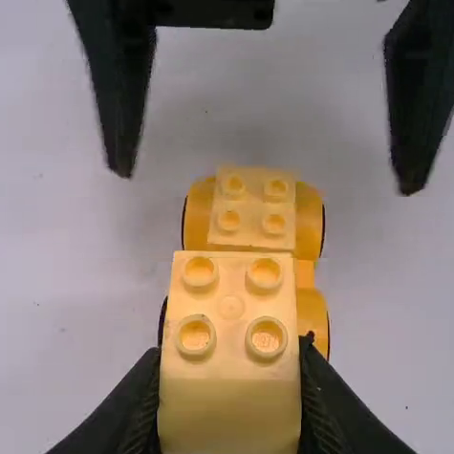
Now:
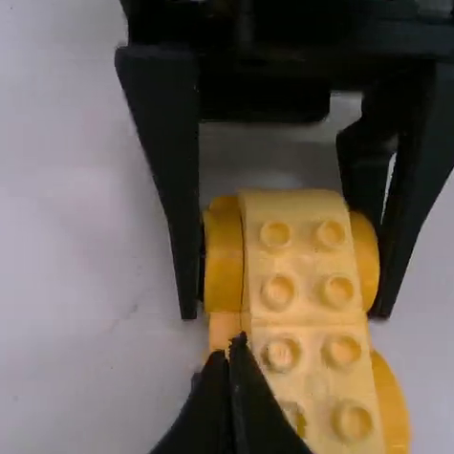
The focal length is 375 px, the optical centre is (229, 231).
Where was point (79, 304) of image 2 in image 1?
[117, 276]
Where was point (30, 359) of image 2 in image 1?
[80, 315]
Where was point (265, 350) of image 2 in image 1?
moved
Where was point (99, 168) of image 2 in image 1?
[135, 182]
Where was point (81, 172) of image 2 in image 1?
[121, 185]
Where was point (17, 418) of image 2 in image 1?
[69, 356]
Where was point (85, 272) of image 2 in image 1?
[122, 254]
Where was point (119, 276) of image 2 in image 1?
[148, 256]
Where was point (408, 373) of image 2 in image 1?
[389, 327]
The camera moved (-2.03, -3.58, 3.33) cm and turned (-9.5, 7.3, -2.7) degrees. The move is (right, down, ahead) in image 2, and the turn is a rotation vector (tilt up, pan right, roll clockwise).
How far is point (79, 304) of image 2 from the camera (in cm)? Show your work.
Match in image 1: (117, 276)
Lens distortion: small
Without the rotation = (117, 276) rotated by (9.5, -7.3, 2.7) degrees = (63, 207)
Parallax in y = 207 − 304 = -97 px
Pixels from centre = 207 − 231 = -24 px
Depth = (focal length × move down − pixels from centre × move ahead) ÷ parallax = (375 × (-3.58) − (-24) × 3.33) ÷ (-97) = (-1342.5 − (-79.92)) ÷ (-97) = -1262.58 ÷ (-97) = 13.0 cm
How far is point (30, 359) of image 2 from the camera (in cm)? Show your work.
Match in image 1: (80, 315)
Lens distortion: small
Without the rotation = (80, 315) rotated by (9.5, -7.3, 2.7) degrees = (23, 246)
Parallax in y = 246 − 359 = -113 px
Pixels from centre = 246 − 231 = 15 px
Depth = (focal length × move down − pixels from centre × move ahead) ÷ parallax = (375 × (-3.58) − 15 × 3.33) ÷ (-113) = (-1342.5 − 49.95) ÷ (-113) = -1392.45 ÷ (-113) = 12.3 cm
